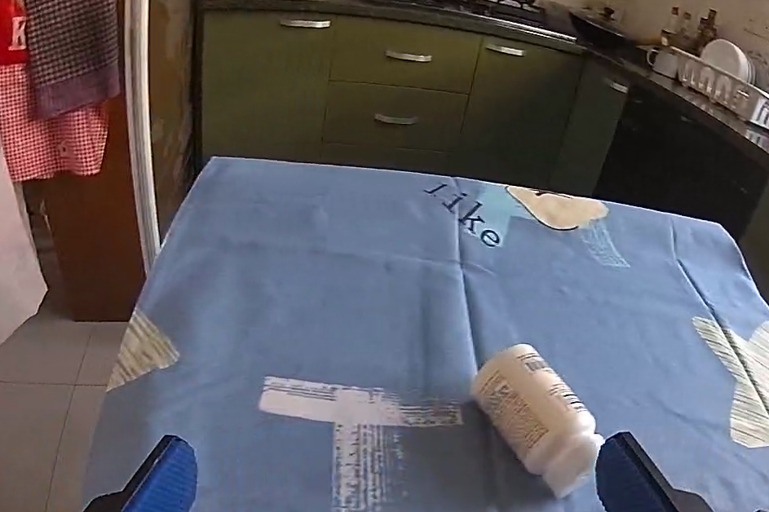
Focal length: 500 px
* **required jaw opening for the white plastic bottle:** 1.7 in.
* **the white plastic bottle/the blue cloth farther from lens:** The blue cloth.
